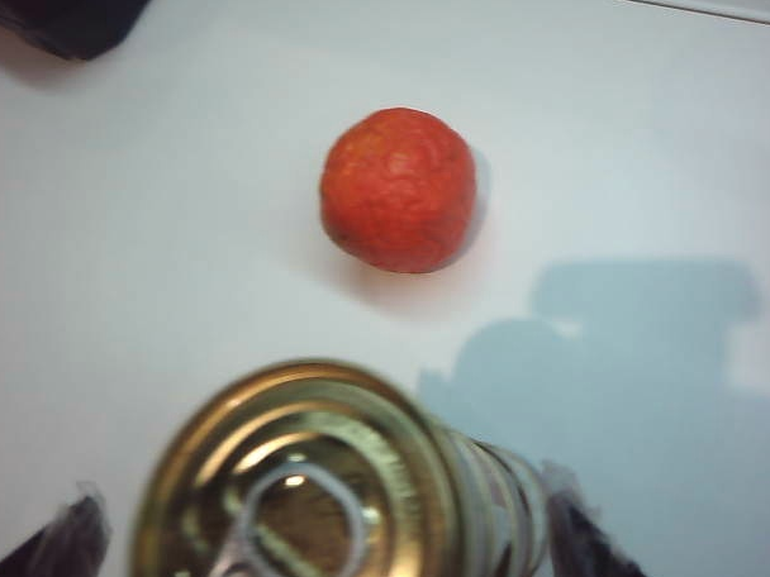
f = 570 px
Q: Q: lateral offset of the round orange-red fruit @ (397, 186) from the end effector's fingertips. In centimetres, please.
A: right 1.4 cm
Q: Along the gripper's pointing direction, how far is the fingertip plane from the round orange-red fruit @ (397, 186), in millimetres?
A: 157 mm
